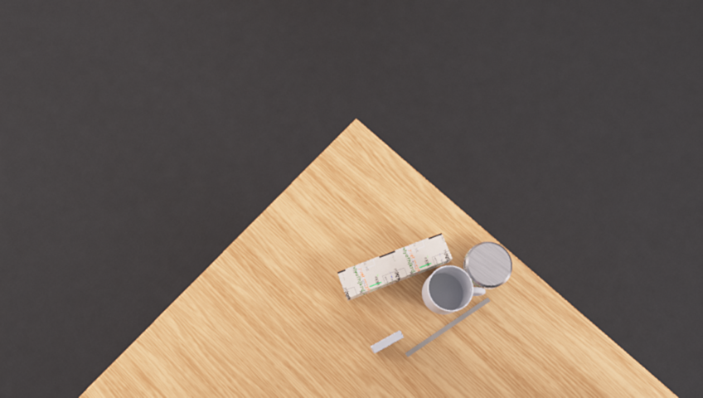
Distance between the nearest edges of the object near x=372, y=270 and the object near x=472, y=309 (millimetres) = 92 millimetres
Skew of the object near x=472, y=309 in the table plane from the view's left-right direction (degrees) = 33 deg
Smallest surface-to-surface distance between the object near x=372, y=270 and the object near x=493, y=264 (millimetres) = 27 millimetres
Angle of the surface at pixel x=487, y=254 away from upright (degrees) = 90 deg
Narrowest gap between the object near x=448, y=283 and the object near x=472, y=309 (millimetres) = 12 millimetres
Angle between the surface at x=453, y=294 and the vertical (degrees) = 90 deg
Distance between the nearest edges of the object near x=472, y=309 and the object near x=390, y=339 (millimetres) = 26 millimetres
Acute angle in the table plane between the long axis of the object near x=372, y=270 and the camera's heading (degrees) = 72 deg
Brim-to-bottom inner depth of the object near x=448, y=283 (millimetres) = 89 millimetres
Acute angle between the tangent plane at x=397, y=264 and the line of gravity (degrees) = 90 deg
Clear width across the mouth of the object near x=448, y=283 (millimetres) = 74 millimetres
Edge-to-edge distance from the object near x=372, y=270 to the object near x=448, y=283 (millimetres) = 10 millimetres
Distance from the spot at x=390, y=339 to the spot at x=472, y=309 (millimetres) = 185 millimetres
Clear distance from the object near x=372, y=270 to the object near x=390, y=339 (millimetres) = 84 millimetres
